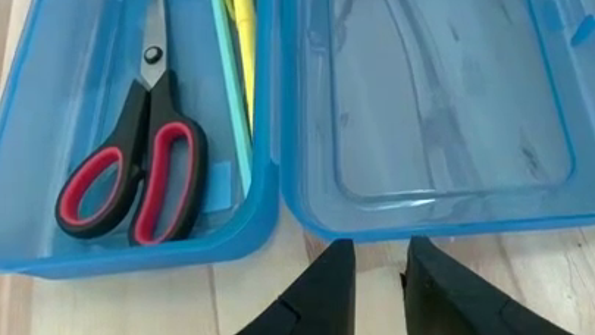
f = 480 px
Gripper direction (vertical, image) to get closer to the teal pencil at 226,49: up.
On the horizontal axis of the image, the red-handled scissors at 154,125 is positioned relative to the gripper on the left.
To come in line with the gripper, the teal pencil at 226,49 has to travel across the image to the right.
